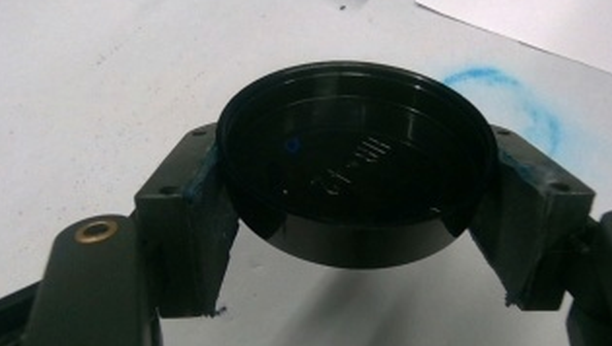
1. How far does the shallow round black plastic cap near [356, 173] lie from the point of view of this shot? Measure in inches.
4.0
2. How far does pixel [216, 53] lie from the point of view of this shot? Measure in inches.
7.4
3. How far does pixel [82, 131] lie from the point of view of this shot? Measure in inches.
7.0
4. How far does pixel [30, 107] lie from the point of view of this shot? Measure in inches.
7.4
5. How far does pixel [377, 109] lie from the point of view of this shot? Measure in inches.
4.2
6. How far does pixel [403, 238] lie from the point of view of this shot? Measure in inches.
2.9
